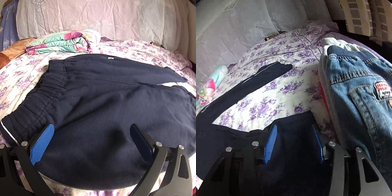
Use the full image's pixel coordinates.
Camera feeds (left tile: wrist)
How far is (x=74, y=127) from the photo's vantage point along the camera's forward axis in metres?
0.113

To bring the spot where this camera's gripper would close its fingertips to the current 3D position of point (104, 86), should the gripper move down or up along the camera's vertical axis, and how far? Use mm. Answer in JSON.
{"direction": "up", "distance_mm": 57}

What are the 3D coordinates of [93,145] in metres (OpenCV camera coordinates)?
(-0.005, 0.059, 0.105)

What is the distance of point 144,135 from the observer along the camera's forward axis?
0.080 metres

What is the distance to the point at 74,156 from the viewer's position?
90 millimetres

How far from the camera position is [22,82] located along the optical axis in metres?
0.185

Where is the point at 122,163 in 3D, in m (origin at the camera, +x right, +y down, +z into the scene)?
(0.031, 0.079, 0.090)

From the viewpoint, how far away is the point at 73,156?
91 mm

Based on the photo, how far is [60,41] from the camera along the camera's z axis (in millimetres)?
397

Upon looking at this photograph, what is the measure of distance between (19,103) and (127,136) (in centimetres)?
19.0

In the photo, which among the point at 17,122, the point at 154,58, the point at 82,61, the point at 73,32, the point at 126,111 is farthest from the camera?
the point at 154,58

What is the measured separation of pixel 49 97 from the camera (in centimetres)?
13.5

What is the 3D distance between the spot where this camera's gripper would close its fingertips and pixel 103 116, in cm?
1.9

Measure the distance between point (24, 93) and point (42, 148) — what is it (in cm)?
13.7

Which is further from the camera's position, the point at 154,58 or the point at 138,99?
the point at 154,58

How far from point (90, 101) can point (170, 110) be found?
6.94 inches

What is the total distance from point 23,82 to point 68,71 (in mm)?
133

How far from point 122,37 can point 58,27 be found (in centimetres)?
59.8

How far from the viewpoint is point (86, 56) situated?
0.304 metres

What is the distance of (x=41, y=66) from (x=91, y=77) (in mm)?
211

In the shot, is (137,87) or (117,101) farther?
(137,87)

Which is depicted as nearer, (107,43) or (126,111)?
(126,111)

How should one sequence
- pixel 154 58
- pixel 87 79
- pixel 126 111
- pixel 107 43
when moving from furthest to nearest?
pixel 107 43 → pixel 154 58 → pixel 87 79 → pixel 126 111

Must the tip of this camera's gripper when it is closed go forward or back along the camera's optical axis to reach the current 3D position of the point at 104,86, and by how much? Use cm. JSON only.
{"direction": "forward", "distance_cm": 4.8}

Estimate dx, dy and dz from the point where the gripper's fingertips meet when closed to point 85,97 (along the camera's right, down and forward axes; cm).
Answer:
(-1.1, -3.6, 2.6)

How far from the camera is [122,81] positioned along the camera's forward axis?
202 millimetres

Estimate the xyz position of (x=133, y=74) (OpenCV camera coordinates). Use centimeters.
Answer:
(10.2, -6.7, 24.4)
